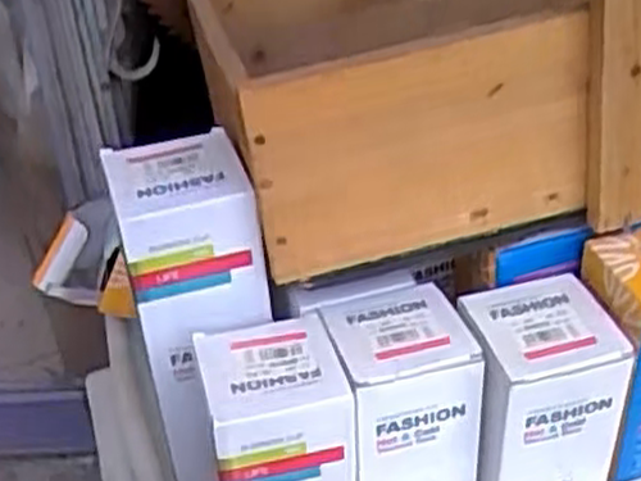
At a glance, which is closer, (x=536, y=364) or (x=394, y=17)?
(x=536, y=364)

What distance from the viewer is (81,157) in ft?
2.968

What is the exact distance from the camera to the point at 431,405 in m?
0.548

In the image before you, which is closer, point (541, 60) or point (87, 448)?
point (541, 60)

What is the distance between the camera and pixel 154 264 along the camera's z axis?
0.559 m

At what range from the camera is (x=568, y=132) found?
55.2cm

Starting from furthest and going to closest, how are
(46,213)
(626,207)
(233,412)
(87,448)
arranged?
(46,213)
(87,448)
(626,207)
(233,412)

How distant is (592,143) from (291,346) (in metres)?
0.211

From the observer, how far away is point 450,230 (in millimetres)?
574

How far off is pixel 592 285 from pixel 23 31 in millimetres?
616

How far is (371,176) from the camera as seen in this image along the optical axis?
541 mm

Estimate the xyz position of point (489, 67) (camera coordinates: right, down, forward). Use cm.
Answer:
(9.0, -9.2, 51.6)

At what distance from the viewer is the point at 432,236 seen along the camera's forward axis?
57.3cm

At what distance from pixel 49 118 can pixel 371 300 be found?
46.7cm

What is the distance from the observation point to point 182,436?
635 mm

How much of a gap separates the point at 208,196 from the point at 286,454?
152mm

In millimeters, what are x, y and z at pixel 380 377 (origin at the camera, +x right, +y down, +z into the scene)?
(33, 76, 535)

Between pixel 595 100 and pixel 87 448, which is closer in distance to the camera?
pixel 595 100

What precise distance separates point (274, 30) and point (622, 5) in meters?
0.364

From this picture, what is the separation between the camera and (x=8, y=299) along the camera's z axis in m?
1.390

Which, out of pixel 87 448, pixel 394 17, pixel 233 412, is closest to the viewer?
pixel 233 412

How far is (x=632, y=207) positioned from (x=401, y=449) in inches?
7.85

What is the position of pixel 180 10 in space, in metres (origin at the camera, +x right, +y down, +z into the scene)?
(-0.112, -0.184, 0.786)
